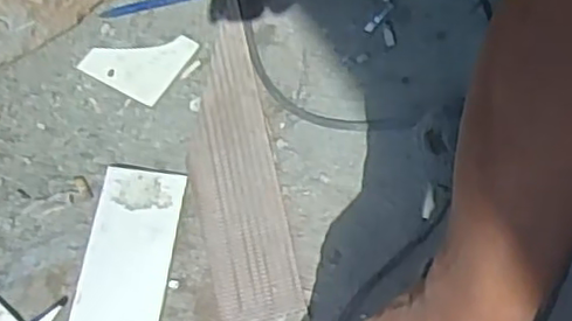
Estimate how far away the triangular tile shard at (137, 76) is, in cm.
72.9
